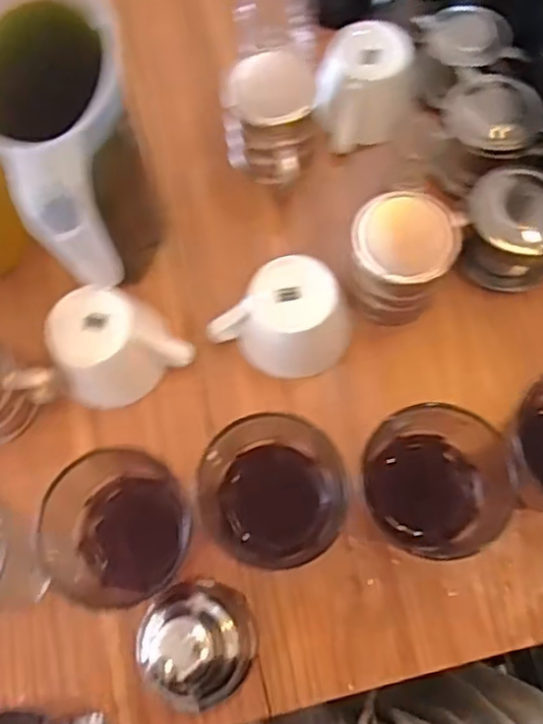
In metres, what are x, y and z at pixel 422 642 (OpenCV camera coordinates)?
(0.105, 0.195, 0.485)

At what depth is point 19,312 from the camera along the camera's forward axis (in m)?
0.545

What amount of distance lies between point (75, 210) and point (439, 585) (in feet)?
1.153

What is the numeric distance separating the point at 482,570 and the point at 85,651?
288mm

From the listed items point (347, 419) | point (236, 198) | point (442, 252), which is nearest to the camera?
point (442, 252)

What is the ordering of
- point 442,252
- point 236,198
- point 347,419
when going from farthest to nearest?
point 236,198 > point 347,419 > point 442,252

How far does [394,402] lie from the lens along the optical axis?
0.534 meters

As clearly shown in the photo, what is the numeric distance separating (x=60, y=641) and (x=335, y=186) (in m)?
0.417

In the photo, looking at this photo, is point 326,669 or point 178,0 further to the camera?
point 178,0

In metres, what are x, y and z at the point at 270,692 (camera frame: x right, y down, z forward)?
(-0.001, 0.227, 0.482)

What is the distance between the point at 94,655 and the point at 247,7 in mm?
512

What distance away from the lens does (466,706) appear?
557mm

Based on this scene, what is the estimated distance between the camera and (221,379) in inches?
21.43

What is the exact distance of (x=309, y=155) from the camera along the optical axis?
603 millimetres

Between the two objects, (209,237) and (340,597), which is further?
(209,237)

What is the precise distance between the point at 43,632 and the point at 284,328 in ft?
0.906

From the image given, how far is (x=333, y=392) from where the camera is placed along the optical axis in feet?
1.754

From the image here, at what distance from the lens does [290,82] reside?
0.502 meters

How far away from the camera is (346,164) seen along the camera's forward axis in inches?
23.50

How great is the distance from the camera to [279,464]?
0.496 m

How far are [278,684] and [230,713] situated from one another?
38 millimetres

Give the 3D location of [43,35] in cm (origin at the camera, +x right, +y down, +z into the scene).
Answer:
(-14.4, -20.7, 43.0)

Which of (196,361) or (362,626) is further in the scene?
(196,361)
